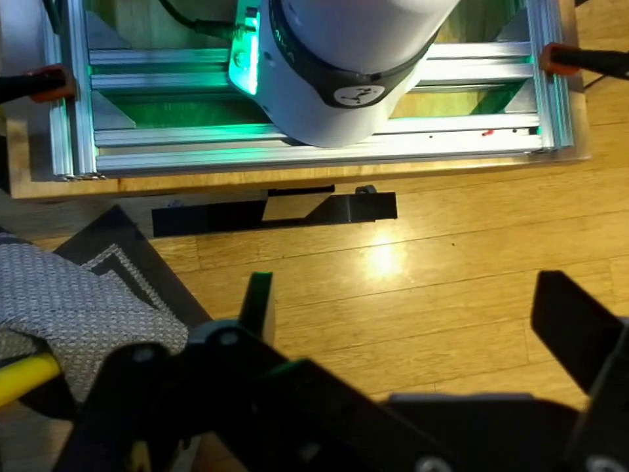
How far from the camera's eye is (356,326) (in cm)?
133.1

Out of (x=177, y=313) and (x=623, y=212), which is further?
(x=623, y=212)

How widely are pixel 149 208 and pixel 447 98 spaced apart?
942 millimetres

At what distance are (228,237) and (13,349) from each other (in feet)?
1.79

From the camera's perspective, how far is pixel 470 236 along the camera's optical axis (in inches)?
54.69

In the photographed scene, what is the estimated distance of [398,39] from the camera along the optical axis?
29.2 cm

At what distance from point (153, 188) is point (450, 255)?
106.5cm

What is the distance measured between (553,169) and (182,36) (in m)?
1.27

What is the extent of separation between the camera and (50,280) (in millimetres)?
1076

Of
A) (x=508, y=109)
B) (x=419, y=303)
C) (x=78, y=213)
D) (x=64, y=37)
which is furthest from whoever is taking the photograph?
(x=419, y=303)

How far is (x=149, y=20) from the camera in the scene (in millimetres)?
486

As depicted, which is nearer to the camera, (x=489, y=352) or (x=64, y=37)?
(x=64, y=37)

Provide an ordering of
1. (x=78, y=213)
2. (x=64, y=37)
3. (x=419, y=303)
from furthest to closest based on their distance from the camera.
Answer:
1. (x=419, y=303)
2. (x=78, y=213)
3. (x=64, y=37)

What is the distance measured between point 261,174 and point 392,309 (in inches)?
37.39

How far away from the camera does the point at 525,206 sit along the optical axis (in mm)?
1416

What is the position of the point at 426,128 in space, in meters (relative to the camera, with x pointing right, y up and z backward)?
(0.117, 0.112, -0.501)

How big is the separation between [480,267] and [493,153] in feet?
3.07

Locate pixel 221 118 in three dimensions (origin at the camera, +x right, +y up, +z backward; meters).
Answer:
(-0.089, 0.113, -0.462)

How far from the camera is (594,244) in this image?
1436 millimetres

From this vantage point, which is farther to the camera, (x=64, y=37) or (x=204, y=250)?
(x=204, y=250)

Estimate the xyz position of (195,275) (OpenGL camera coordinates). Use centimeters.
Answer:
(-31.6, -10.5, -127.4)

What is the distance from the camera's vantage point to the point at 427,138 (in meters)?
0.50

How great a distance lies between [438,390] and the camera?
1357 mm
